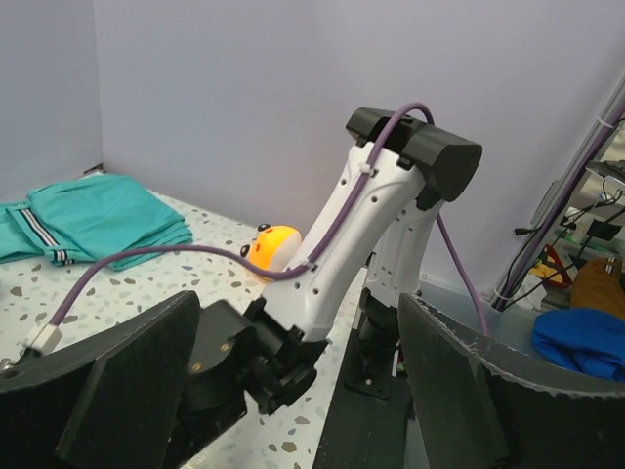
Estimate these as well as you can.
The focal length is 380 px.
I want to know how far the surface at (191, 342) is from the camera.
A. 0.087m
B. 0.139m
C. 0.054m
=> B. 0.139m
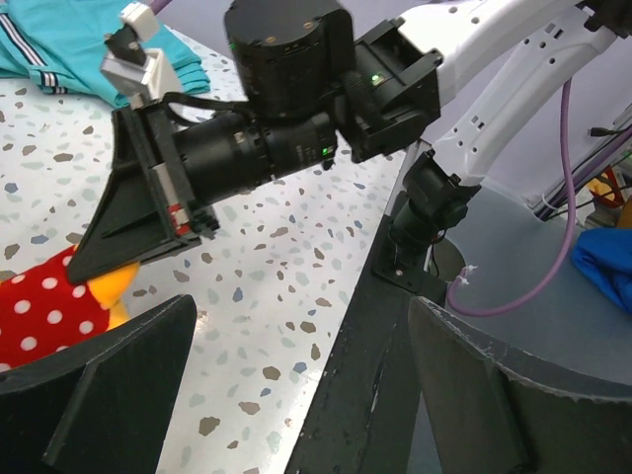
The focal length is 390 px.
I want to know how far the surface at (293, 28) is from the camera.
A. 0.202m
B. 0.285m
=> A. 0.202m
